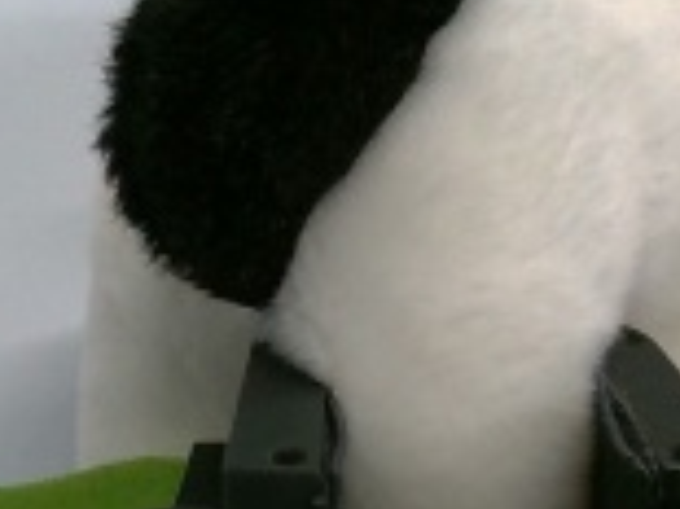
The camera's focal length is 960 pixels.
1. From this vantage point, how far off is the spot at pixel (x=519, y=432) (metres)? Just the number.
0.087
2. From this vantage point, how far off is the spot at pixel (x=594, y=138) (metres)? Just the number.
0.110
3. From this vantage point, how far off is the spot at pixel (x=41, y=304) (metres)? Just the number.
0.199
4. From this vantage point, how far off is the spot at pixel (x=32, y=247) (metres)? Just the number.
0.205
5. From this vantage point, how far off is the spot at pixel (x=423, y=19) (metres)? Just the number.
0.107
